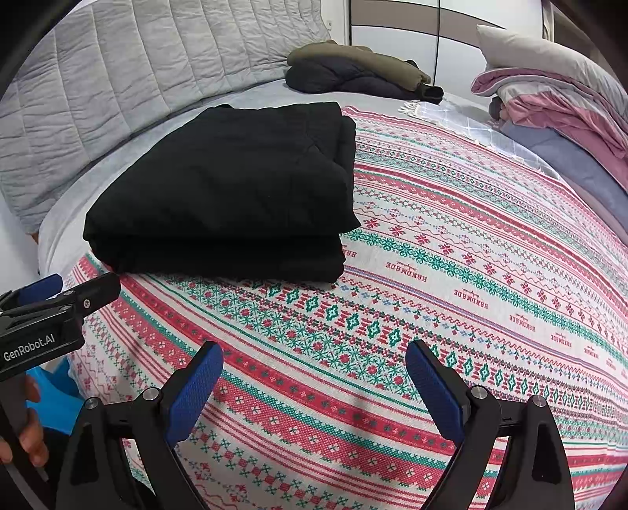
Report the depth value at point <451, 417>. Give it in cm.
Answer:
6.3cm.
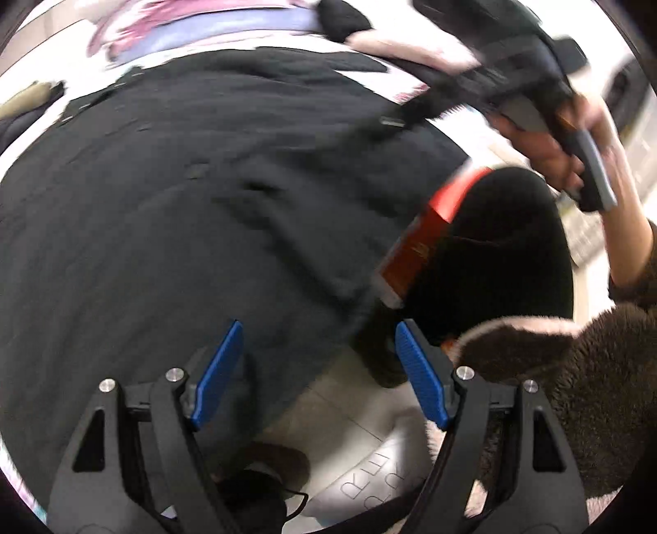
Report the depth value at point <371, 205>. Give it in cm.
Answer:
22.2cm.
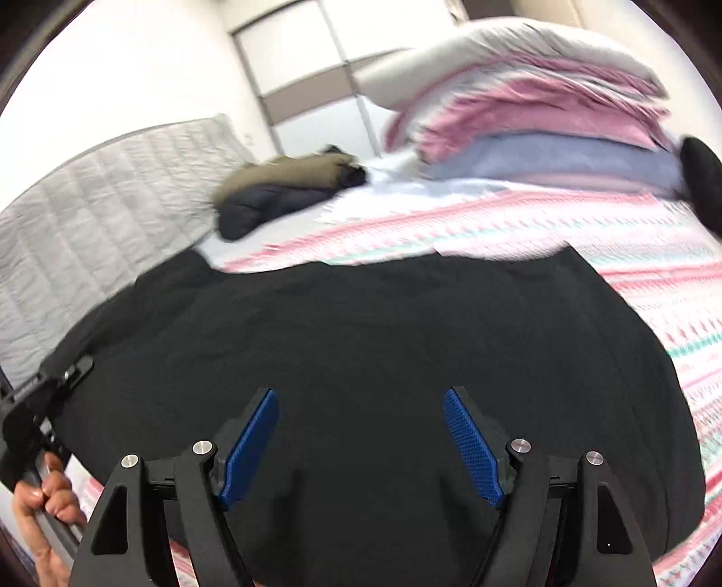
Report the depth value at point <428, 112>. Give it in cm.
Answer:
51.0cm.
